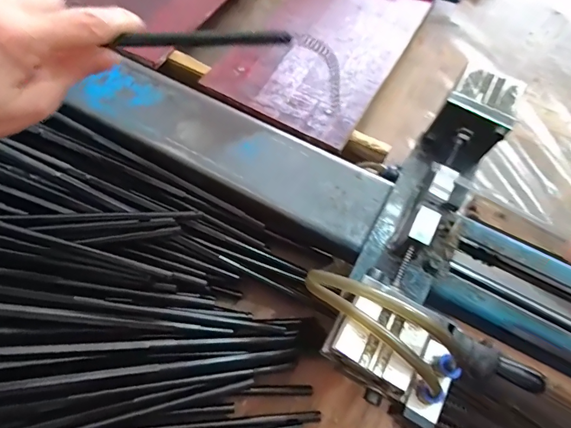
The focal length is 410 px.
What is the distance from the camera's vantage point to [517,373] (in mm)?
317

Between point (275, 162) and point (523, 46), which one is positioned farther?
point (523, 46)

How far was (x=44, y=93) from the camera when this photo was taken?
224 mm

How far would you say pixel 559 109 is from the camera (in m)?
0.52

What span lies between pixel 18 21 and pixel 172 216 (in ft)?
0.64

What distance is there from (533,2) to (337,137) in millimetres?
439

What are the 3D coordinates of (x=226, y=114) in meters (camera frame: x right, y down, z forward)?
(-0.060, -0.100, 0.407)

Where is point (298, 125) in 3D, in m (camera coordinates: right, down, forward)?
(0.013, -0.092, 0.418)

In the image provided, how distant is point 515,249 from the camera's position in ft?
1.20

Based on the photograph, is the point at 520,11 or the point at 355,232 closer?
the point at 355,232

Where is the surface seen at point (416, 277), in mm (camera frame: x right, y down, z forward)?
(108, 52, 341)

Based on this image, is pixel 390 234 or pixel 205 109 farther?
pixel 205 109

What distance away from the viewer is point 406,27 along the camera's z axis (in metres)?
0.53

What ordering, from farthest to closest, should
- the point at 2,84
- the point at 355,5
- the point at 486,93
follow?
the point at 355,5 > the point at 486,93 > the point at 2,84

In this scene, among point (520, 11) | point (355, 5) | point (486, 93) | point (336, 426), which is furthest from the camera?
point (520, 11)

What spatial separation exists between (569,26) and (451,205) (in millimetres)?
417

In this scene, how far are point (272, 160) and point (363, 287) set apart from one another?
17.2cm

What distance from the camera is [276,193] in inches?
15.30

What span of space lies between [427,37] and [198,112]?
1.164 feet

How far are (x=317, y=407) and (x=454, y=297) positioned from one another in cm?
16.2

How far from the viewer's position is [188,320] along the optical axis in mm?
383

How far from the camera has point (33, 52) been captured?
0.21m

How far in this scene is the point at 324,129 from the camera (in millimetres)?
415
